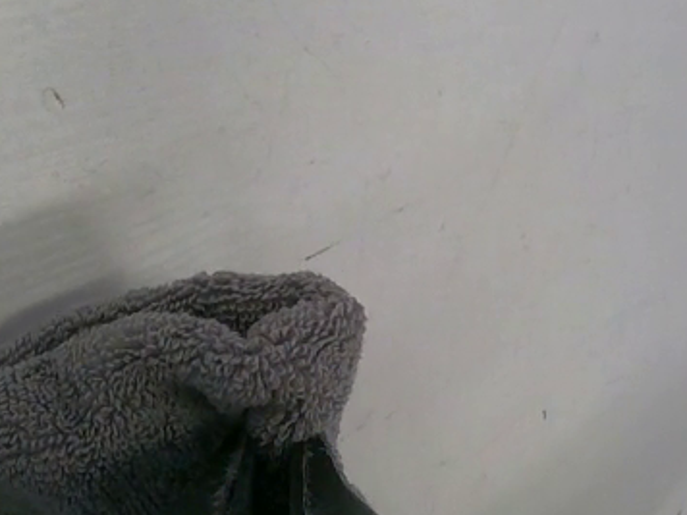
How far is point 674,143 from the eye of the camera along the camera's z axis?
0.343 m

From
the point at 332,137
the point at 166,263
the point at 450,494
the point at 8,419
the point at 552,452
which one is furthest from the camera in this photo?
the point at 552,452

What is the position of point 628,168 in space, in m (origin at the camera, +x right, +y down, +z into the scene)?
(0.118, -0.037, 0.319)

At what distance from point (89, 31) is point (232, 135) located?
0.042 m

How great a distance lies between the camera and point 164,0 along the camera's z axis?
173mm

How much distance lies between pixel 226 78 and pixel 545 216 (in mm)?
145

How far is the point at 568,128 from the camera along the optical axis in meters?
0.286

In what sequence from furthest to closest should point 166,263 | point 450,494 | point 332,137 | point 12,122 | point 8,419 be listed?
point 450,494, point 332,137, point 166,263, point 12,122, point 8,419

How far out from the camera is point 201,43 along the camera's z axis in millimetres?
180

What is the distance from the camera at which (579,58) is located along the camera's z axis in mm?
285

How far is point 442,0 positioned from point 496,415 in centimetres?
14.7

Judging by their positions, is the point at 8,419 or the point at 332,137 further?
the point at 332,137

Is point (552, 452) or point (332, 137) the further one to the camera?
point (552, 452)

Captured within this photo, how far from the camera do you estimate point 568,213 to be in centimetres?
29.3

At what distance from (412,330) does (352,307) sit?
0.345 ft

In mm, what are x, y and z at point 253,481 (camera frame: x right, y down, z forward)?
(-13, 32, 107)

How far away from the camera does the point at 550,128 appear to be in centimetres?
27.9

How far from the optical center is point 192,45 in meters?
0.179

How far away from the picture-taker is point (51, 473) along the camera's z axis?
13.0cm

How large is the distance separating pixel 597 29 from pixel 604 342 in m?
0.129

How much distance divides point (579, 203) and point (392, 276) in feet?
0.344

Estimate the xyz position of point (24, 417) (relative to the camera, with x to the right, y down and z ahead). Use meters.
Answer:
(-0.057, 0.028, 0.130)
